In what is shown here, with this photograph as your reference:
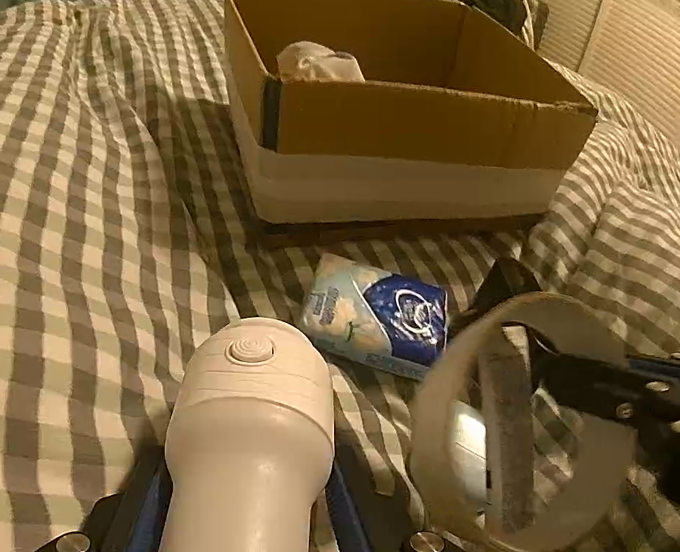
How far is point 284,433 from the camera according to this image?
9.2cm

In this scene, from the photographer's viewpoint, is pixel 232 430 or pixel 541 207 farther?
pixel 541 207

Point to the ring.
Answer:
(520, 429)

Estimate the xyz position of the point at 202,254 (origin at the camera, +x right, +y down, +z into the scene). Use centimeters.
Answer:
(-7.0, -1.2, 22.4)

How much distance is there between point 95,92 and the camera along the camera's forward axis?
0.284m

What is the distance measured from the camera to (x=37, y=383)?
0.331 feet

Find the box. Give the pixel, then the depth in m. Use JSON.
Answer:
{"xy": [406, 134], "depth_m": 0.227}

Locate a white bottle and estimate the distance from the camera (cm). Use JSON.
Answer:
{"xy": [239, 510], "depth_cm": 7.7}

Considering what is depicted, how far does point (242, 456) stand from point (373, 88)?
0.175m

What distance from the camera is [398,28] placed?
14.22 inches

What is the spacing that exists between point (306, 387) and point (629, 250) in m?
0.249

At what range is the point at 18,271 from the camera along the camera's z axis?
12.5 cm

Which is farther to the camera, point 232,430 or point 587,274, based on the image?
point 587,274

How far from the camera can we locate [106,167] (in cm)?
21.3

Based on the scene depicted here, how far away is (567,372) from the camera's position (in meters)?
0.146

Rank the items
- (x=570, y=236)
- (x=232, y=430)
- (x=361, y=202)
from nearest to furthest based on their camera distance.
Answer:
(x=232, y=430) < (x=361, y=202) < (x=570, y=236)

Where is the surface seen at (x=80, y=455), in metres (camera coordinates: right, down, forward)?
(-0.067, 0.047, 0.099)

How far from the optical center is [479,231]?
314 mm

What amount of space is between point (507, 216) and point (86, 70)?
0.353 meters

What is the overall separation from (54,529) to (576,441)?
228mm
